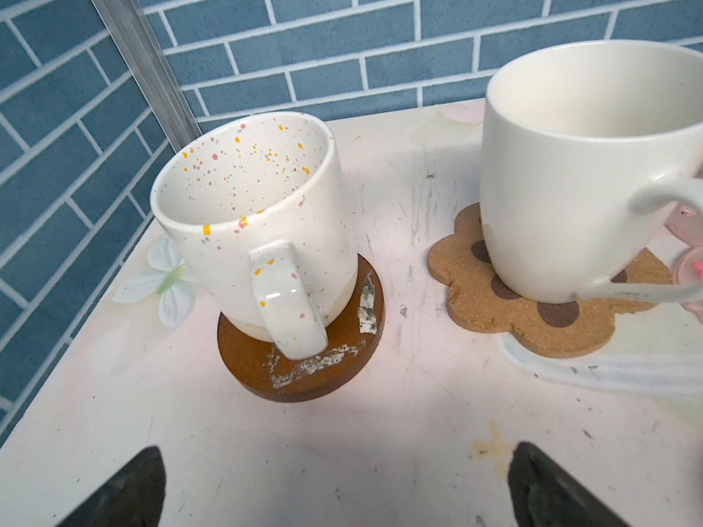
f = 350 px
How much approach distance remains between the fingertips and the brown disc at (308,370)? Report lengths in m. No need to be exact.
Roughly 0.08 m ahead of the tips.
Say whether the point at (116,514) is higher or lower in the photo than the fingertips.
In the photo, the point at (116,514) appears lower than the fingertips.
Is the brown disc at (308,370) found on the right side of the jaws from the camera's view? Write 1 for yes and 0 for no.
0
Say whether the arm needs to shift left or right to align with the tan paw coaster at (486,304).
Right for the tan paw coaster at (486,304).
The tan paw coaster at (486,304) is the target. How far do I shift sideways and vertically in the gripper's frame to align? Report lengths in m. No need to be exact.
You'd move 0.09 m right and 0.03 m down.
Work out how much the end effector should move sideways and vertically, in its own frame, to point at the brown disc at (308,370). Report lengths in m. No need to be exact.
Move the gripper 0.02 m left and 0.05 m down.
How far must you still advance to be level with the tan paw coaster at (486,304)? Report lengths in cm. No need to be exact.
10 cm ahead.
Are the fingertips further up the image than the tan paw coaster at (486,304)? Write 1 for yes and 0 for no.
0.
